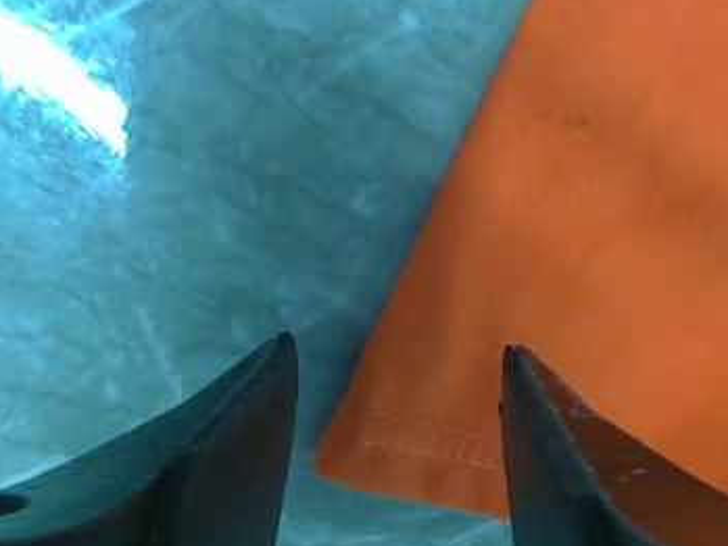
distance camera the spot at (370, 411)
around 0.166m
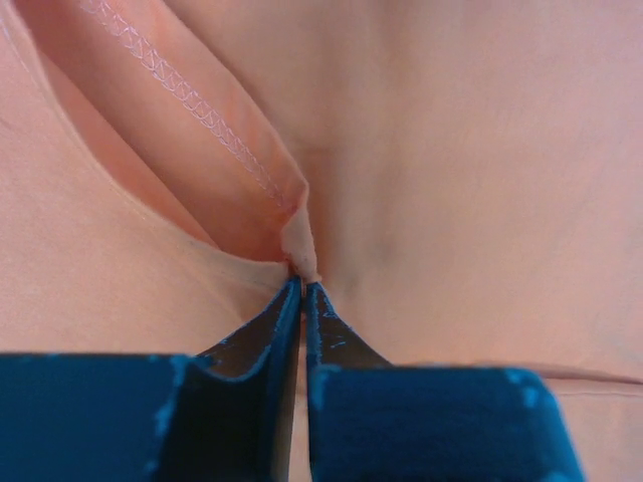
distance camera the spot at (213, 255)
around 0.150m
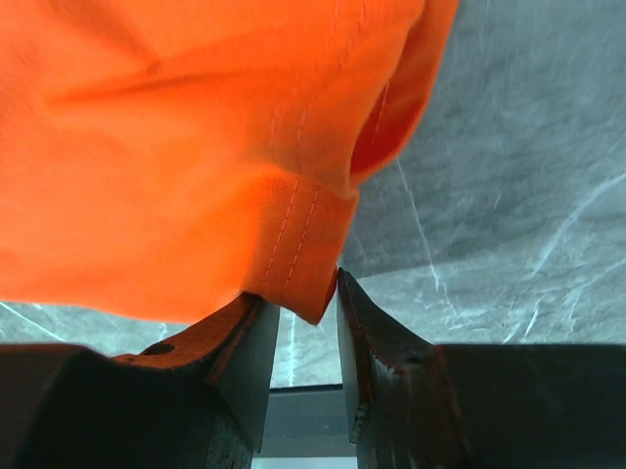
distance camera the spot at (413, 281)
around 0.152m
